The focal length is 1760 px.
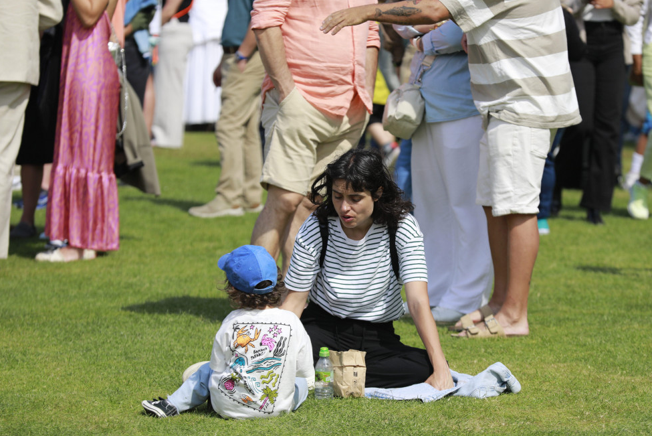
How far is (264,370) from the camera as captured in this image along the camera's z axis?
6367 millimetres

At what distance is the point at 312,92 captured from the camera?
9297mm

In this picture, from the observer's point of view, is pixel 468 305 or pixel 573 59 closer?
pixel 468 305

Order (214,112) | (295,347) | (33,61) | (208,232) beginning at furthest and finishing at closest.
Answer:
(214,112) → (208,232) → (33,61) → (295,347)

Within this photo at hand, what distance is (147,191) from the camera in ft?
45.1

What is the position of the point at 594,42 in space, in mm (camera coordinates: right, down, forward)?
(2499, -1633, 16374)

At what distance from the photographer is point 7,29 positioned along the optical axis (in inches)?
436

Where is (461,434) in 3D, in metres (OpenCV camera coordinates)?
(0.47, 0.76, 6.13)

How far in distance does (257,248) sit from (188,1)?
2232 centimetres

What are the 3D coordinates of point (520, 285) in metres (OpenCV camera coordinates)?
(1.01, 0.35, 9.15)

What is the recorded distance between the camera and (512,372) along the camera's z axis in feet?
25.9

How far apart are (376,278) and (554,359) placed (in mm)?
1190

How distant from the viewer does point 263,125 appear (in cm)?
979

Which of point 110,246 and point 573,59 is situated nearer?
point 110,246

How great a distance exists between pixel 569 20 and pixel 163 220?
417 centimetres

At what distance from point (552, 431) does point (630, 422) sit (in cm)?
37

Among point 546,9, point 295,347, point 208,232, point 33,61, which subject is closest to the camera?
point 295,347

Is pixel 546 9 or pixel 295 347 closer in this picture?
pixel 295 347

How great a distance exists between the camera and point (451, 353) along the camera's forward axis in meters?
8.55

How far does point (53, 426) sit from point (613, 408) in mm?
2153

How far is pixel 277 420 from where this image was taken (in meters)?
6.40

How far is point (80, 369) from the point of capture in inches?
302

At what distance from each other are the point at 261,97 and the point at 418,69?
1.04 m
